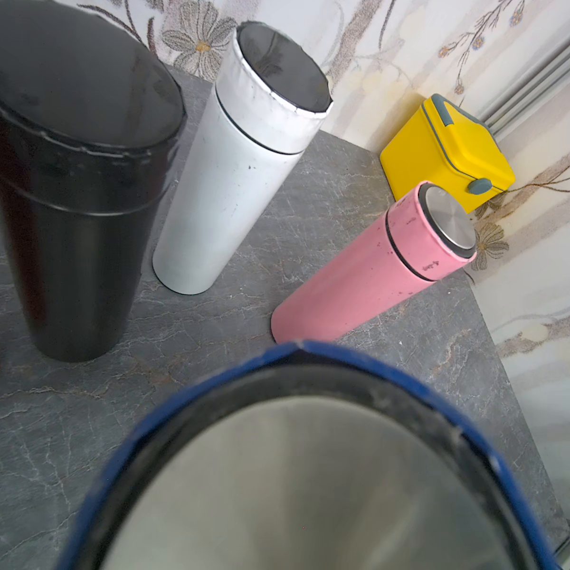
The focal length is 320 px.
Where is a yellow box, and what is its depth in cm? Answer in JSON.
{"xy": [444, 149], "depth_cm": 55.6}
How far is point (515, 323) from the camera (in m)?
0.68
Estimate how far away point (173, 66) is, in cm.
45.4
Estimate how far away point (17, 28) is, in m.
0.10
